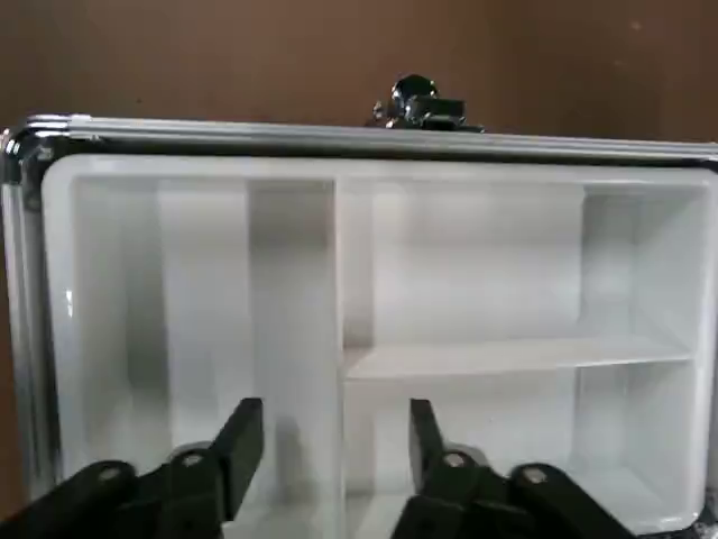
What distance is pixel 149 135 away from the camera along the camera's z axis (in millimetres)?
125

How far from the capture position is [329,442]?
181 mm

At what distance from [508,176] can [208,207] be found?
110 mm

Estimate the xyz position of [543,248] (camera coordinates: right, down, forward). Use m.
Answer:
(0.080, -0.012, 0.189)

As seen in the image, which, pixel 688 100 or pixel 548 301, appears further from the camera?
pixel 688 100

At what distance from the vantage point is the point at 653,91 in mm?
279

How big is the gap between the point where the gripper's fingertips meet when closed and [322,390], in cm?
2.4

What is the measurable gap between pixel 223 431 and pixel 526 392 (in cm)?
13.4

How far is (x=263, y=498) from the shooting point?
0.588 ft

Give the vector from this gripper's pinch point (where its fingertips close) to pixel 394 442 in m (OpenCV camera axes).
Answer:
(0.023, 0.021, 0.030)

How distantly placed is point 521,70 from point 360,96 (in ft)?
0.332

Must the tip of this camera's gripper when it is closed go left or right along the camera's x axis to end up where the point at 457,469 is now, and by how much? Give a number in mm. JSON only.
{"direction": "right", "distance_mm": 31}

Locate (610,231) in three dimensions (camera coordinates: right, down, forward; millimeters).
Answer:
(111, -19, 191)

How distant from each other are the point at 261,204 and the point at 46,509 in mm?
112

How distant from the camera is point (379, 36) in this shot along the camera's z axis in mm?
247

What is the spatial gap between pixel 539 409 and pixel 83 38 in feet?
0.950

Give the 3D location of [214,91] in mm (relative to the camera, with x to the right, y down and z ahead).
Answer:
(-79, -100, 235)

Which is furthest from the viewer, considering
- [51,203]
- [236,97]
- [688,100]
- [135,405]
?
[688,100]

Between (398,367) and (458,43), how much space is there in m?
0.198

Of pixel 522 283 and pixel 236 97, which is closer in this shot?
pixel 522 283

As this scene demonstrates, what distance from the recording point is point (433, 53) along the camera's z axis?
0.253m

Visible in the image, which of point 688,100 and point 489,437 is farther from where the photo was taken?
point 688,100

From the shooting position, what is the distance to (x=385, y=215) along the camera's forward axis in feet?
0.566

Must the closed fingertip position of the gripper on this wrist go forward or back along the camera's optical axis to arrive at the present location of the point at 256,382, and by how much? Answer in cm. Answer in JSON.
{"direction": "forward", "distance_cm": 2.1}

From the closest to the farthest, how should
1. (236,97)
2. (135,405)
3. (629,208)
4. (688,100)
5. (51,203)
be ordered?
(51,203) → (135,405) → (629,208) → (236,97) → (688,100)

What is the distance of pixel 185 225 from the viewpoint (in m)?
0.164

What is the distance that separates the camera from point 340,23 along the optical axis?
0.797 ft
